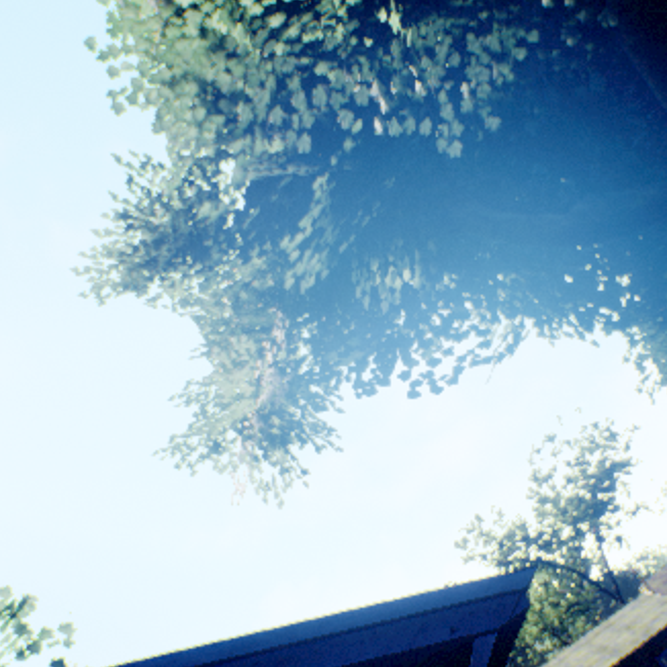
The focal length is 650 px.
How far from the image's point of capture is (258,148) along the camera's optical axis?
19433 mm

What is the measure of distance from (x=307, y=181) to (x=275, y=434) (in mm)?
10300

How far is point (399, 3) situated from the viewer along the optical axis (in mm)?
13998

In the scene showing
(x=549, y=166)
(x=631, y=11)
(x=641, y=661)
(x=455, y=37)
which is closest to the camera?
(x=455, y=37)

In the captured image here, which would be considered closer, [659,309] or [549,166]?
[549,166]

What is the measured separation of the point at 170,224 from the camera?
2294 centimetres

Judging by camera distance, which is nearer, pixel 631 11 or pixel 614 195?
pixel 631 11

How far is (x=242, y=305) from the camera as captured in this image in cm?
2576

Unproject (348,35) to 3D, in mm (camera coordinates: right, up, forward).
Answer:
(403, 6192, 14330)

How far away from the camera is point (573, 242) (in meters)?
19.8

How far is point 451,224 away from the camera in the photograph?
21453mm

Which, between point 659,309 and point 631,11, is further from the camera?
point 659,309

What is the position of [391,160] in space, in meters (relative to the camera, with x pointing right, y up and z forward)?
(1.53, 4.24, 16.61)

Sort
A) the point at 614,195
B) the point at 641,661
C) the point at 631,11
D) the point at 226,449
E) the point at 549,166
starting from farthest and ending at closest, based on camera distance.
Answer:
the point at 641,661, the point at 226,449, the point at 549,166, the point at 614,195, the point at 631,11

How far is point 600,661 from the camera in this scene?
31498mm

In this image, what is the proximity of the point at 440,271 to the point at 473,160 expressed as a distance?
5.44m

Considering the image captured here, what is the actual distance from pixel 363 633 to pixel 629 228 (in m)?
19.8

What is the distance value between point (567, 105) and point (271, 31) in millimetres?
13233

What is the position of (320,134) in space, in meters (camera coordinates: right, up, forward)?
(-0.27, 5.46, 18.80)

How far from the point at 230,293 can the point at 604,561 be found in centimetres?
4369

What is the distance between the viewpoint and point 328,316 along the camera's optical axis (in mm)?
24658

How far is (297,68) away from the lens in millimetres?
16298

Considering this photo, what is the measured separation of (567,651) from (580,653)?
5.38 ft
